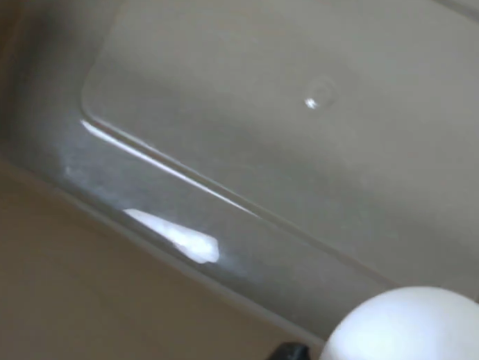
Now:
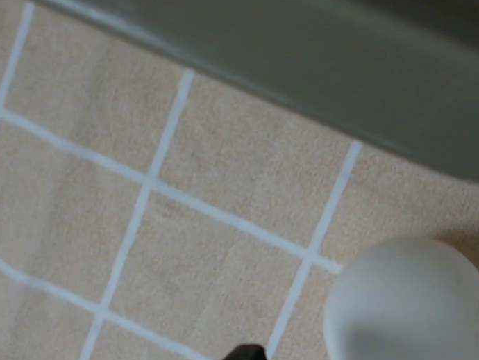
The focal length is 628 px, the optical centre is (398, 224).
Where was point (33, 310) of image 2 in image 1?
out of view
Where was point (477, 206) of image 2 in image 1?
out of view
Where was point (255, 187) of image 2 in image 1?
out of view
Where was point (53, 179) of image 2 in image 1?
out of view
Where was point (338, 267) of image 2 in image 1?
out of view
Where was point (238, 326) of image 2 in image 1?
out of view
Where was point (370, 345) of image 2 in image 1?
out of view
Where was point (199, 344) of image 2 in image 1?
out of view
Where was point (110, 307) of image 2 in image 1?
out of view
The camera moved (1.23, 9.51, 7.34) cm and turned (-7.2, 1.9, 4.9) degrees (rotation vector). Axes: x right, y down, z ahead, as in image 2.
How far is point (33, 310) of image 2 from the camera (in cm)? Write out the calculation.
Match in image 1: out of view, so can't triangulate
Depth ≈ 18.3 cm
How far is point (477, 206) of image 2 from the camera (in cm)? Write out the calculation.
Match in image 1: out of view, so can't triangulate
Depth ≈ 16.4 cm
